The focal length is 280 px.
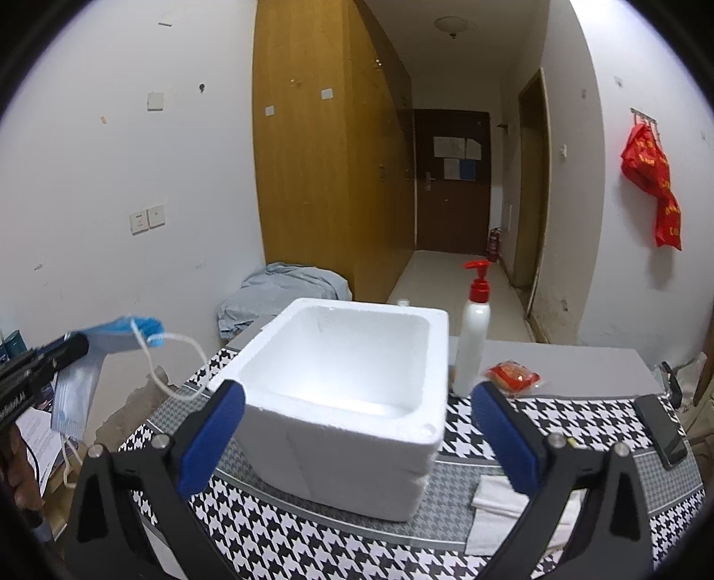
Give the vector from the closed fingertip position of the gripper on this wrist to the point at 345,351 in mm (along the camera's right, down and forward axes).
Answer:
(-15, 20, 193)

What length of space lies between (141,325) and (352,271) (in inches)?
54.14

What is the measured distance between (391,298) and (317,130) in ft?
5.228

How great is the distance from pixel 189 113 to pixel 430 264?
115.97 inches

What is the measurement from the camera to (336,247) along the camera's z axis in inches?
57.55

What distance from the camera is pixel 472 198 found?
3261 millimetres

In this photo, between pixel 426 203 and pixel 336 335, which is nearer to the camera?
pixel 336 335

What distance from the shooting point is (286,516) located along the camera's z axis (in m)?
0.219

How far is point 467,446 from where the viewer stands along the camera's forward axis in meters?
0.291

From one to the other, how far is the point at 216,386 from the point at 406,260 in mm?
3104

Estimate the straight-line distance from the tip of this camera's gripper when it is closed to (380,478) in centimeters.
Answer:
10.3

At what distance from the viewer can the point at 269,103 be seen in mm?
1186

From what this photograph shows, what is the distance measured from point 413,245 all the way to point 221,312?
9.576 ft

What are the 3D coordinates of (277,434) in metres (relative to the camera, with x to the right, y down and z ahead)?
(-0.059, 0.096, 0.179)

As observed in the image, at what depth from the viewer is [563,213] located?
1280mm

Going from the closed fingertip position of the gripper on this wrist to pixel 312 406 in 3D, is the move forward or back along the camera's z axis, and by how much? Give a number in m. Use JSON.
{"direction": "forward", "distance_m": 0.042}

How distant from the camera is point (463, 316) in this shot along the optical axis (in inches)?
13.27

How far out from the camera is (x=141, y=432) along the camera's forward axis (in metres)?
0.295

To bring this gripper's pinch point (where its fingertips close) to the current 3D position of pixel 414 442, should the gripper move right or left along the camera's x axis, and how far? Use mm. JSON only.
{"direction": "right", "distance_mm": 33}

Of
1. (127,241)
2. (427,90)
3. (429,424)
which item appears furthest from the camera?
(427,90)

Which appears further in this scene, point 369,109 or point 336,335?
point 369,109

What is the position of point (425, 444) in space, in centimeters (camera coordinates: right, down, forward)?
(4.0, 8.3, 14.3)

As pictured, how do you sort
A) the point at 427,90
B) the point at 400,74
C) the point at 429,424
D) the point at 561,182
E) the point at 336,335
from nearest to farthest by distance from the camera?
1. the point at 429,424
2. the point at 336,335
3. the point at 561,182
4. the point at 400,74
5. the point at 427,90

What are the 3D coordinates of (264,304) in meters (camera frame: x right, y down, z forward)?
(-0.440, 0.002, 1.249)

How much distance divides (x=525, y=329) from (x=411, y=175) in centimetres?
237.8

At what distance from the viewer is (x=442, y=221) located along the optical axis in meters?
3.549

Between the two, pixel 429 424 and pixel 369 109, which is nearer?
pixel 429 424
